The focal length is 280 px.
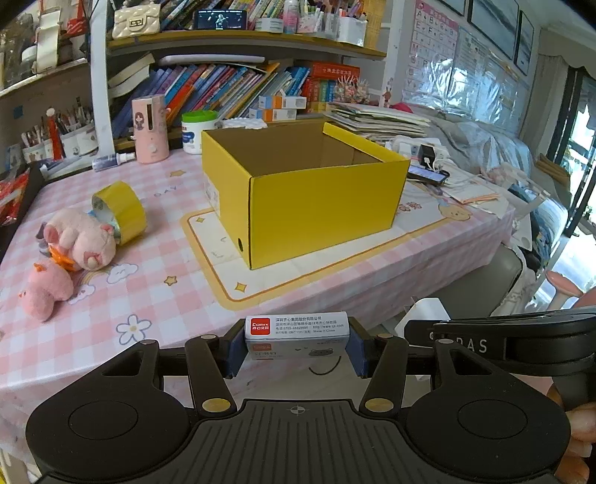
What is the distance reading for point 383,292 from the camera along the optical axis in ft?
1.305

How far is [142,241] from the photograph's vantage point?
0.349m

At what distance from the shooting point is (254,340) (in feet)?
0.408

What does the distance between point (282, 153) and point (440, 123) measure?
3.968 feet

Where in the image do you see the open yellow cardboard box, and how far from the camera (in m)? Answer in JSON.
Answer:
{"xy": [298, 194], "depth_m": 0.290}

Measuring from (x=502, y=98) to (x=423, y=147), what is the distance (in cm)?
228.6

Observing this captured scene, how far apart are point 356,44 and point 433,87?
0.977m

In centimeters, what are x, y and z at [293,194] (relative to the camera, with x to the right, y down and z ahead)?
(-0.6, -6.6, 28.8)

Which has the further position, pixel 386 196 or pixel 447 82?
pixel 447 82

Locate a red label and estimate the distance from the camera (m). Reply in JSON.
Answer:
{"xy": [260, 326], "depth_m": 0.129}

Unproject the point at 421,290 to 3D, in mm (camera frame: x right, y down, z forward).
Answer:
(235, 64, 498)

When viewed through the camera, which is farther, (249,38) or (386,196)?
(249,38)

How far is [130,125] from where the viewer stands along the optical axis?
0.607 metres

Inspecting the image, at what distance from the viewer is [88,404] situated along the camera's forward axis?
0.159ft

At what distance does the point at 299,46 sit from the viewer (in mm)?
730

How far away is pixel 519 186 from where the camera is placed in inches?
41.64

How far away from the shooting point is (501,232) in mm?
623

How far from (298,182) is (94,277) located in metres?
0.279

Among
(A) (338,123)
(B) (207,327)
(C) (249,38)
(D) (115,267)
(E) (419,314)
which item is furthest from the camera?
(A) (338,123)
